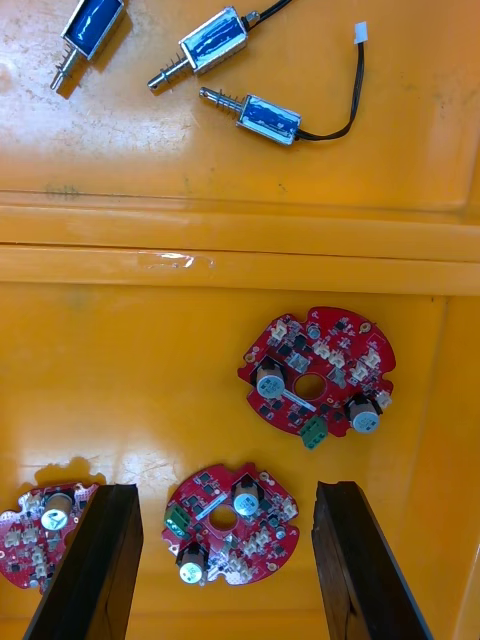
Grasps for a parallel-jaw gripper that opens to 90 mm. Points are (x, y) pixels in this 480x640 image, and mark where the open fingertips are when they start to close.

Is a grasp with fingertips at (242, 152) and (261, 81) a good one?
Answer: Yes

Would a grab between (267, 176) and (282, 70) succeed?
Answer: Yes

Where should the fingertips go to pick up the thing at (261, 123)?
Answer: [[262, 163], [282, 84]]

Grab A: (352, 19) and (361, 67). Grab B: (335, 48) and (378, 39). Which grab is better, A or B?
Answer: B

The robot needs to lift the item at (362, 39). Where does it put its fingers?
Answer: [[308, 48], [406, 40]]

